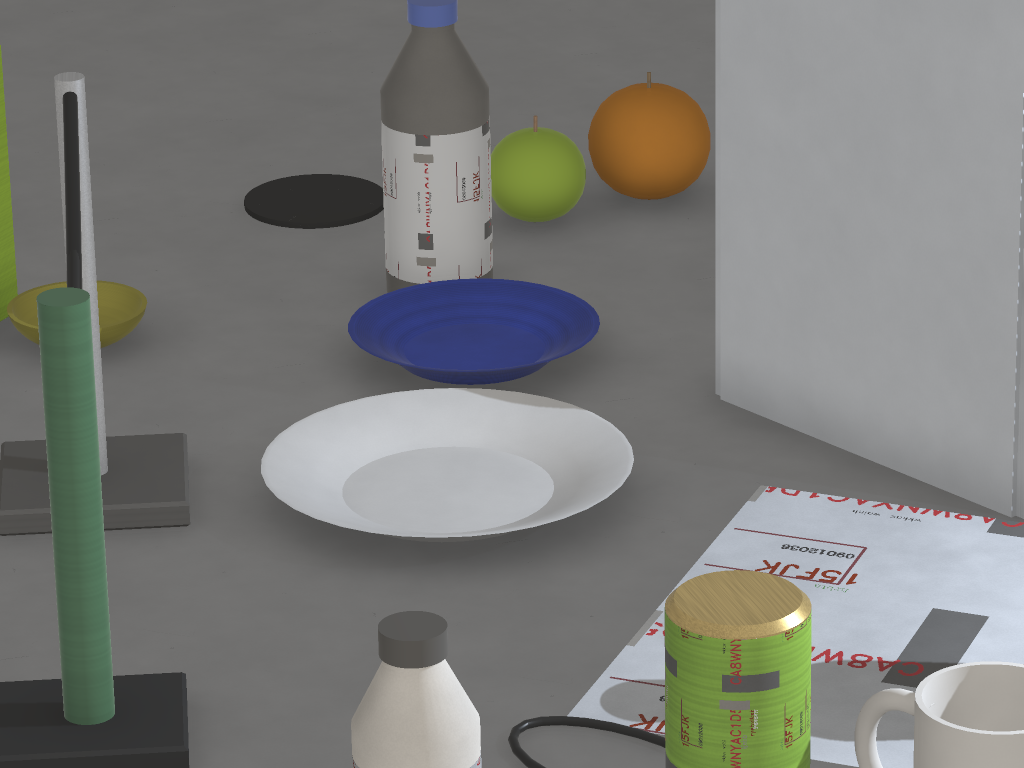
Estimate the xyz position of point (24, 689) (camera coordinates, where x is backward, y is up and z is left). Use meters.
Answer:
(-2.080, -0.149, 0.238)

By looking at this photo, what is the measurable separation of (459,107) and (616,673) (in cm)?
52.7

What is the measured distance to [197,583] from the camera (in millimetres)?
2224

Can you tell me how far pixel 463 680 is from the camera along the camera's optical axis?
2.113 m

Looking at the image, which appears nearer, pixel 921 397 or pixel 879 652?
pixel 879 652

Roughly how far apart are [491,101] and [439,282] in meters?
0.398

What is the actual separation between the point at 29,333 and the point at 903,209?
54.8 centimetres

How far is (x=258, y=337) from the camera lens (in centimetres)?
254.1

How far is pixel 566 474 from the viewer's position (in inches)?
91.65

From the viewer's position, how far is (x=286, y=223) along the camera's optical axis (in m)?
2.713

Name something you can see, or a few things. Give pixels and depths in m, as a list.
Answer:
- plate (473, 328): 2.537 m
- bottle (415, 702): 1.819 m

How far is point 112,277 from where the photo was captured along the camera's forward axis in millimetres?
2638

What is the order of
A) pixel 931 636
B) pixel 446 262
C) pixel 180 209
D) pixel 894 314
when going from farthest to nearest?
pixel 180 209 → pixel 446 262 → pixel 894 314 → pixel 931 636

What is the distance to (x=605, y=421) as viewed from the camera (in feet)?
7.738

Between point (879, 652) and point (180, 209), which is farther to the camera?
point (180, 209)

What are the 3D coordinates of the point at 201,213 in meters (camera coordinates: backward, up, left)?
(-2.741, 0.110, 0.200)

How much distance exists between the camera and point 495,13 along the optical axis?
3.123 m

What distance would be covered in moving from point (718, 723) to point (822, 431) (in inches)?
19.72
